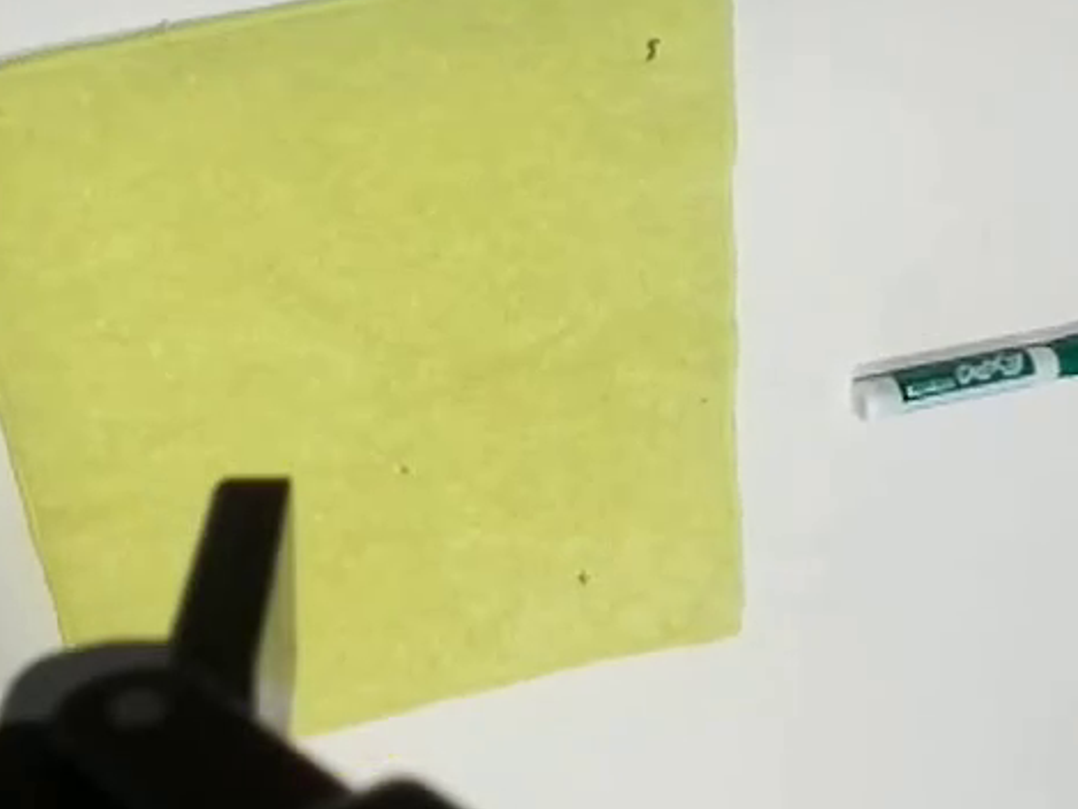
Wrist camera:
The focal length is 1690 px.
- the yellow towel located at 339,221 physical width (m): 0.31
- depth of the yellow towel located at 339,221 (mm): 672
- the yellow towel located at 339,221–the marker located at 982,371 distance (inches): 12
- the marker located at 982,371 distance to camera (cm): 76
